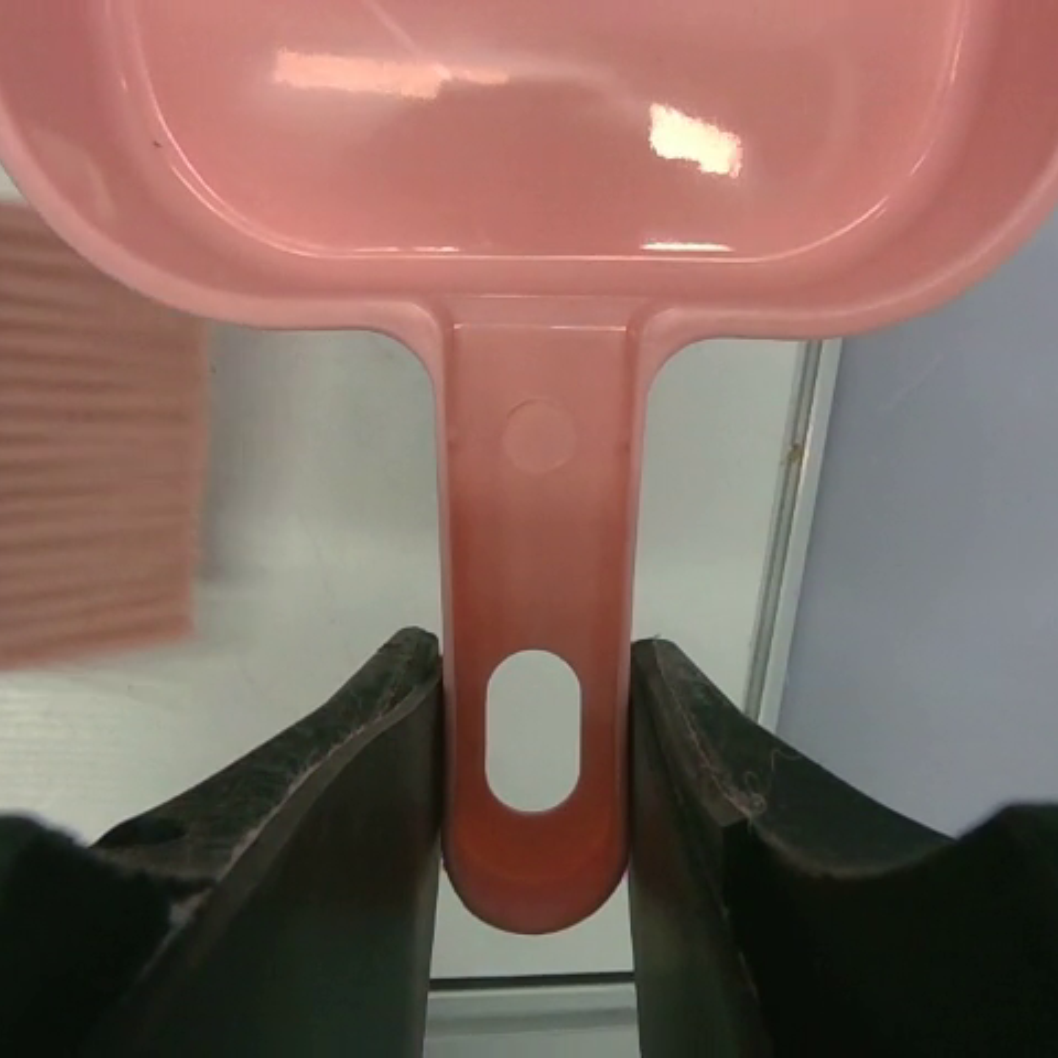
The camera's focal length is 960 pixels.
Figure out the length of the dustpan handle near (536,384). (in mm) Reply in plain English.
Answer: The true length of the dustpan handle near (536,384), not its pixel size, is 75 millimetres.
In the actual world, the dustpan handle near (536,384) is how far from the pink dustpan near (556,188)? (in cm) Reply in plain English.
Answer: Measured point to point, the dustpan handle near (536,384) and the pink dustpan near (556,188) are 2.4 centimetres apart.
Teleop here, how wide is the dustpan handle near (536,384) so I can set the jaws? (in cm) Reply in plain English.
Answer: A grasp on the dustpan handle near (536,384) requires a jaw opening of about 2.2 centimetres.
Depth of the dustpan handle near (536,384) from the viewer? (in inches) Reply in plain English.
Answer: From where the picture was taken, the dustpan handle near (536,384) is about 4.4 inches away.
